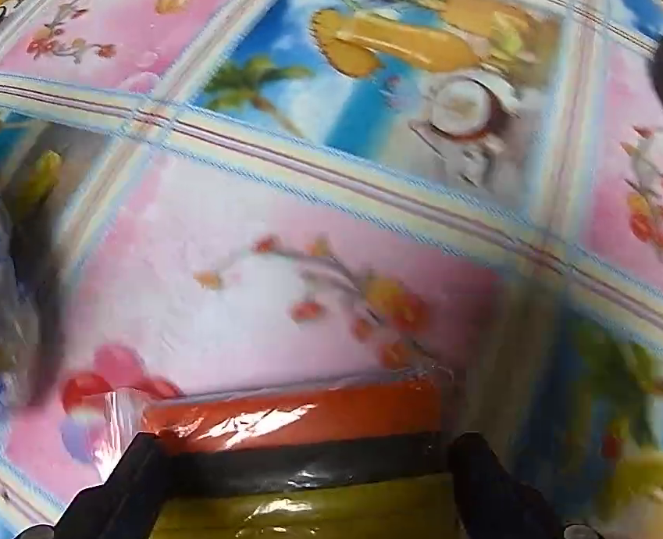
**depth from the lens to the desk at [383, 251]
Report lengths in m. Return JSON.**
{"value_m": 0.134}

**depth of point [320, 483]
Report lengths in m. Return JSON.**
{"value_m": 0.102}

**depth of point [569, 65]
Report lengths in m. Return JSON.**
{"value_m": 0.162}

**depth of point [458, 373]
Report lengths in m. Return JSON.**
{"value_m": 0.120}

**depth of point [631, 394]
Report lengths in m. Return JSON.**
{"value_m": 0.115}

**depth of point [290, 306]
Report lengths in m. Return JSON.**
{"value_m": 0.129}

